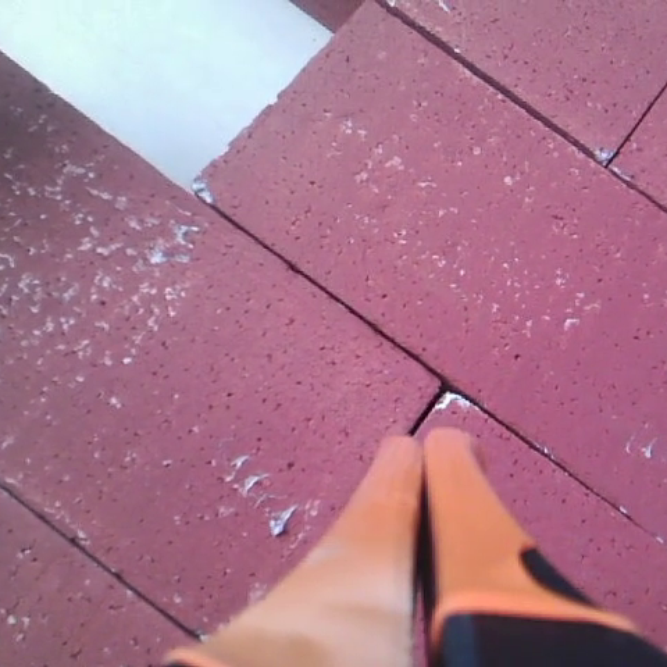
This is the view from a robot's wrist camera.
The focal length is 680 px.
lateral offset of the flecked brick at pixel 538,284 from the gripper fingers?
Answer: Right 47 millimeters.
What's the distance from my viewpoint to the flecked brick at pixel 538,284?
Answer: About 280 millimeters.
